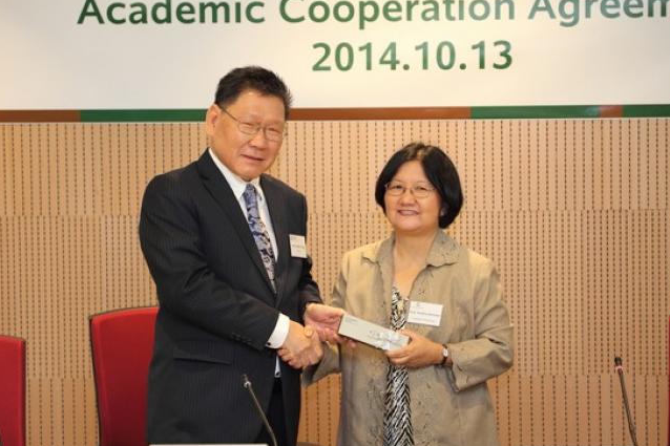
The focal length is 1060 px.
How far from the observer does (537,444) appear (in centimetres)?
567

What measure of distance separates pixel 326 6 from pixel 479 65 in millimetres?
848

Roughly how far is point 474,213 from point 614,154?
0.79 metres

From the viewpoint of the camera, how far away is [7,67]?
18.2ft

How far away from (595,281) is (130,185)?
8.28 feet

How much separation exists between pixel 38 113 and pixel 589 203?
2.95 m

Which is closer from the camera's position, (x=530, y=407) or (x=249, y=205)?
(x=249, y=205)

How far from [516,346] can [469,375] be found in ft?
5.83

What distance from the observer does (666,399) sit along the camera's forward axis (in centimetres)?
565

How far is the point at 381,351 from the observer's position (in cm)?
403

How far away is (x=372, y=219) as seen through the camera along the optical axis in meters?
5.68

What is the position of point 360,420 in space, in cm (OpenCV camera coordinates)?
(10, 75, 402)

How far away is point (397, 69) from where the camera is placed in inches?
217

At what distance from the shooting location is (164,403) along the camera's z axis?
3.75 metres

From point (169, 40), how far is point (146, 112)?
1.30 ft

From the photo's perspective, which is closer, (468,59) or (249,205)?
(249,205)

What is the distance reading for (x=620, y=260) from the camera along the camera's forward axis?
561 cm

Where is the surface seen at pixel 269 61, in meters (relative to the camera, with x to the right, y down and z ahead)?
(-0.34, -0.84, 5.49)

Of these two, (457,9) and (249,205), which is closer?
(249,205)

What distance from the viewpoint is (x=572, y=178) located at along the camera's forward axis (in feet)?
18.3

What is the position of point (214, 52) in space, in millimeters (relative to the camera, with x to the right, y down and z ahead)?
(-626, -885, 5509)
